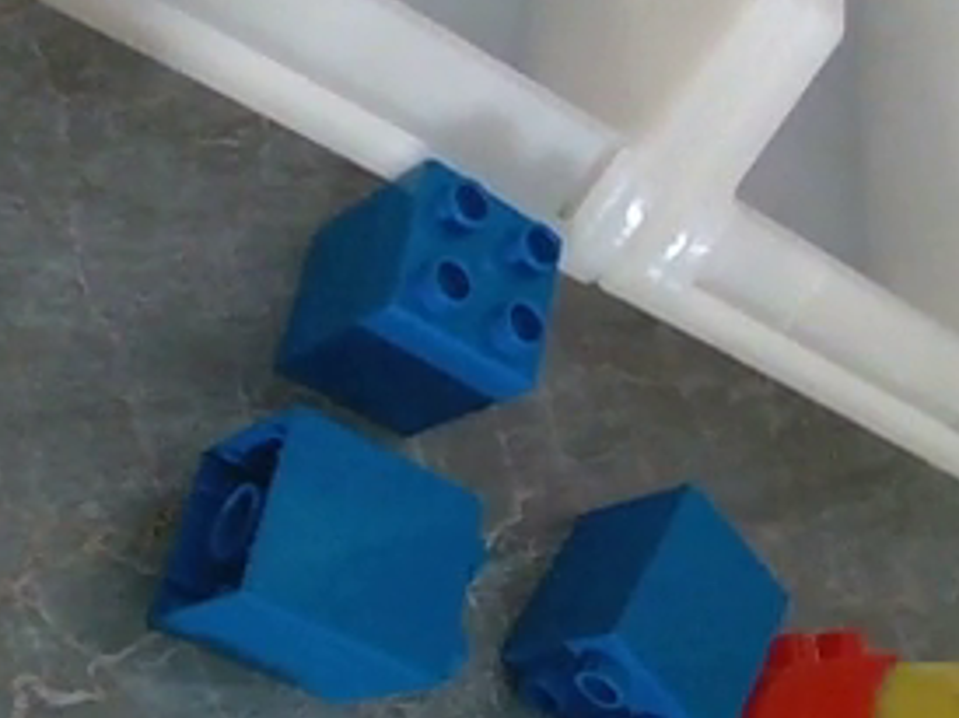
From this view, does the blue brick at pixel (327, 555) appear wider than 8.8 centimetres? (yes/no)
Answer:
No.
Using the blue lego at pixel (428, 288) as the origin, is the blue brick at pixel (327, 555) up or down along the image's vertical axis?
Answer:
Down.
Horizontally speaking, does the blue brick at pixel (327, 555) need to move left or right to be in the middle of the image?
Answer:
Right.
